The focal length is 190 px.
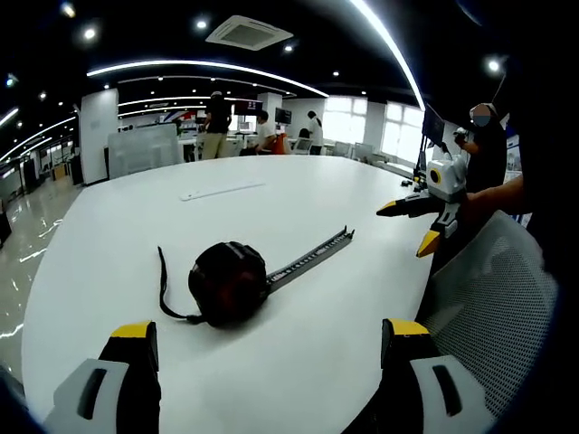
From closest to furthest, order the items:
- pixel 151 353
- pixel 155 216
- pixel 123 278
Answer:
pixel 151 353 < pixel 123 278 < pixel 155 216

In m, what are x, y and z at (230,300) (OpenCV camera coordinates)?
(-0.050, 0.072, 0.178)

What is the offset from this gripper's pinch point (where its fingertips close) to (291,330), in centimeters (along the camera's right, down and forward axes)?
(1.0, 6.0, 8.5)

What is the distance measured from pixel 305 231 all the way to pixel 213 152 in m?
3.156

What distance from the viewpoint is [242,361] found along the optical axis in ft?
0.530

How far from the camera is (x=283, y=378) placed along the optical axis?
148 mm

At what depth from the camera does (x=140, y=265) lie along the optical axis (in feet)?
0.839

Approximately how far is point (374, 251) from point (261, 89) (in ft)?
23.497

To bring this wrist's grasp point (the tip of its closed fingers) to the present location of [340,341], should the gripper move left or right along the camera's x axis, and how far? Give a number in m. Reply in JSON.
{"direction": "right", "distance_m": 0.067}

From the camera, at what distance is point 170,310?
0.622ft

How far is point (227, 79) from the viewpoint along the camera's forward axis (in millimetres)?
4042

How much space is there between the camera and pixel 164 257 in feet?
0.932

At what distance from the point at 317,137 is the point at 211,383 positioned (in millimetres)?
4889

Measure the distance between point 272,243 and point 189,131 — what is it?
488.0 cm

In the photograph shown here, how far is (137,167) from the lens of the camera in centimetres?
85.4

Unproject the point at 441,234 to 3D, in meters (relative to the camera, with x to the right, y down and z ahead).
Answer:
(0.247, 0.009, 0.218)

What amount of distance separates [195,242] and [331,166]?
104.4 cm

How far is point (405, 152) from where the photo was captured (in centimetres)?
431.3

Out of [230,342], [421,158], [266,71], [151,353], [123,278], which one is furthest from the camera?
[266,71]

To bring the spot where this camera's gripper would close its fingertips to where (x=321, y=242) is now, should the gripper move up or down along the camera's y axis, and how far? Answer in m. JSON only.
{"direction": "up", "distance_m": 0.031}

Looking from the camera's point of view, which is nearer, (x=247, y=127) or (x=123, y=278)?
(x=123, y=278)

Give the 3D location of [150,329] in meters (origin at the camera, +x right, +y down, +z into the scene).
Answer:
(-0.073, 0.057, 0.079)

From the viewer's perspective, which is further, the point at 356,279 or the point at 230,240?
the point at 230,240

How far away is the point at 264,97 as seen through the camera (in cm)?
565.3

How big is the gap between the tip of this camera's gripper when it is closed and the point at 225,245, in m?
0.103

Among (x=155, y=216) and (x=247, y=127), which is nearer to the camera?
(x=155, y=216)

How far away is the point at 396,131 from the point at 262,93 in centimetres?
468.9
